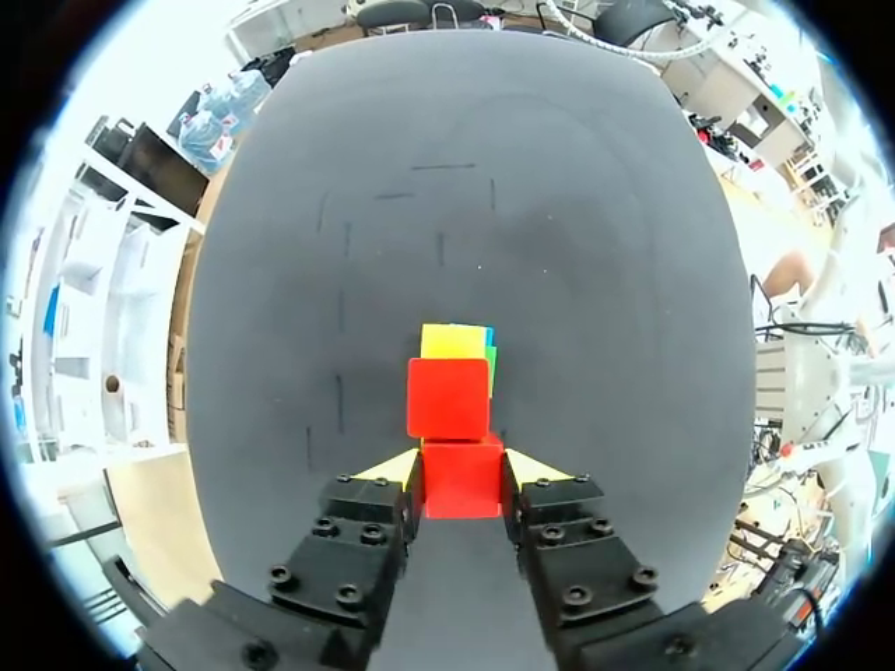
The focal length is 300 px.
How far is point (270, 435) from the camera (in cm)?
21.9
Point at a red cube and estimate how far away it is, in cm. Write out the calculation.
Location: (449, 406)
Edges: (407, 399), (488, 399)
Span in pixels = 488 - 407 = 81 px
Real span ≈ 3.0 cm
Distance from the camera = focal length · real span / span in pixels = 300 · 3.0 / 81 = 11.1 cm
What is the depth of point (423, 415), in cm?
10.4
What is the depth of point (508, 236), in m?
0.237
